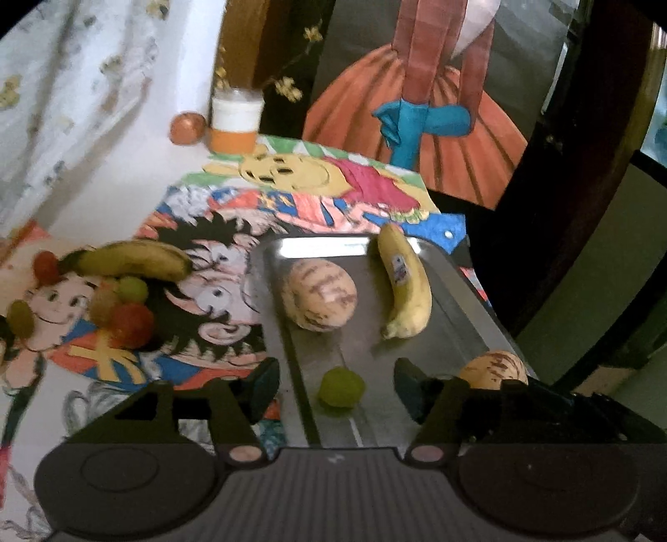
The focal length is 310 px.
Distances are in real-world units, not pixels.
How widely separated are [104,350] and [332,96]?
28.67 inches

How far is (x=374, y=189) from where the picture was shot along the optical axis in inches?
18.53

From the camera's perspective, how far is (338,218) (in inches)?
13.55

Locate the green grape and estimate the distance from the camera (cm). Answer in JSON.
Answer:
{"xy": [342, 387], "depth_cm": 18.0}

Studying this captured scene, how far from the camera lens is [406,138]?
72.0cm

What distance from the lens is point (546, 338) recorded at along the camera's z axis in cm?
71.7

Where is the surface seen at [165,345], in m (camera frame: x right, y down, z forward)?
(-0.117, 0.039, 0.186)

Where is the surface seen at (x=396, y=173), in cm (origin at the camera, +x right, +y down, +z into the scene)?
(11.5, -21.9, 55.2)

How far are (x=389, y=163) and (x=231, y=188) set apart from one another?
21.70 inches

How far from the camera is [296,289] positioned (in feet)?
0.675

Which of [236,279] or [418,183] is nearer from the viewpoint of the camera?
[236,279]

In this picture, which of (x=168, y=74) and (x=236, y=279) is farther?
(x=168, y=74)

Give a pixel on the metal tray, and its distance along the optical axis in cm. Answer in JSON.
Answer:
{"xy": [459, 288], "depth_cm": 29.4}

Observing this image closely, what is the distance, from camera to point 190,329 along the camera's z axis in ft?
0.664

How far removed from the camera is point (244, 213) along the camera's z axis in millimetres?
324

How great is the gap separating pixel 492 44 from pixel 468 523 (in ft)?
2.925

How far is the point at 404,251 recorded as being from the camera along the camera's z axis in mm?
274

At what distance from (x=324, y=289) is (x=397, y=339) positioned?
0.264 ft
